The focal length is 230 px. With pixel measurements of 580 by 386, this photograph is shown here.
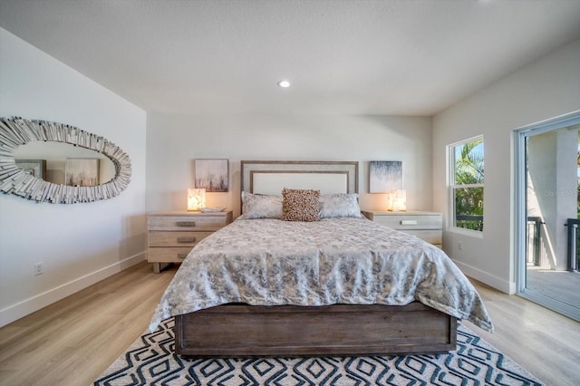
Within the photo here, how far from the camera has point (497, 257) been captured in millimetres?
2631

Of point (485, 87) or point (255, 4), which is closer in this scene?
point (255, 4)

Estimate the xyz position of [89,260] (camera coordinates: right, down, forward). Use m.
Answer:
(-2.34, 0.79, 2.71)

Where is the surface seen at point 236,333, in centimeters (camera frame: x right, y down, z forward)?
(-34, 90, 148)

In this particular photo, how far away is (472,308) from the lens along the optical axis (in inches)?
57.6

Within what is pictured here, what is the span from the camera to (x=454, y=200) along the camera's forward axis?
3.45m

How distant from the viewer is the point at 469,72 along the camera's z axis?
2.42 meters

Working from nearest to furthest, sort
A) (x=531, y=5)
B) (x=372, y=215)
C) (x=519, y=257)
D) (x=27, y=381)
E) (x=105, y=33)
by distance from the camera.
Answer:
(x=27, y=381)
(x=531, y=5)
(x=105, y=33)
(x=519, y=257)
(x=372, y=215)

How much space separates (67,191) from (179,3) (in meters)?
2.17

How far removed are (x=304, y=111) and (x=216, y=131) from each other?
1438 millimetres

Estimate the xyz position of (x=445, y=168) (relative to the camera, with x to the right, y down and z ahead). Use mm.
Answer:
(2358, -378, 3529)

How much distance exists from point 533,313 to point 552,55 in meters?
2.32

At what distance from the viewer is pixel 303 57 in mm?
2170

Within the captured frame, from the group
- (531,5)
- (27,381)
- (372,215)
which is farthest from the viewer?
(372,215)

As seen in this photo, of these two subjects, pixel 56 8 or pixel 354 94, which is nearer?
pixel 56 8

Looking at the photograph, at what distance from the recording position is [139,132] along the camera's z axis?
3557 millimetres

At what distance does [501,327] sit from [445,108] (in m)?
2.90

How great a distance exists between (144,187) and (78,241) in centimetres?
128

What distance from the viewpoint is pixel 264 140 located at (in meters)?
3.76

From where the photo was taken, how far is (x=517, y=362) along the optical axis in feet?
4.83

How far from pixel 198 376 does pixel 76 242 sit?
222 centimetres

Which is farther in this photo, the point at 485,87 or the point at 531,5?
the point at 485,87

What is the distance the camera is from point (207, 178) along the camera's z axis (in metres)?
3.70
